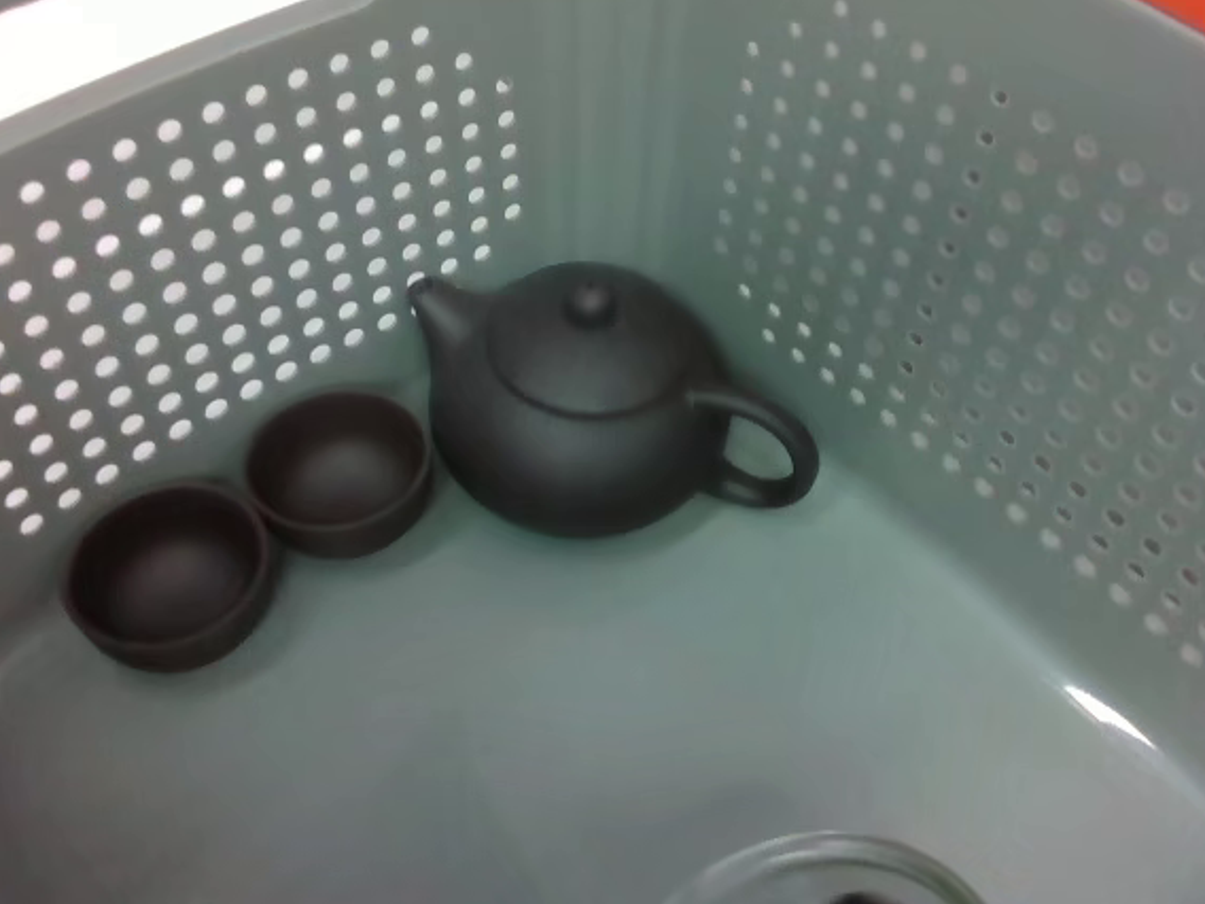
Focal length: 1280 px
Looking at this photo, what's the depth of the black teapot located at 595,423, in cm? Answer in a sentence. The black teapot located at 595,423 lies at roughly 33 cm from the camera.
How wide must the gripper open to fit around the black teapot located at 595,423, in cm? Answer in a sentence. The true width of the black teapot located at 595,423 is 8 cm.
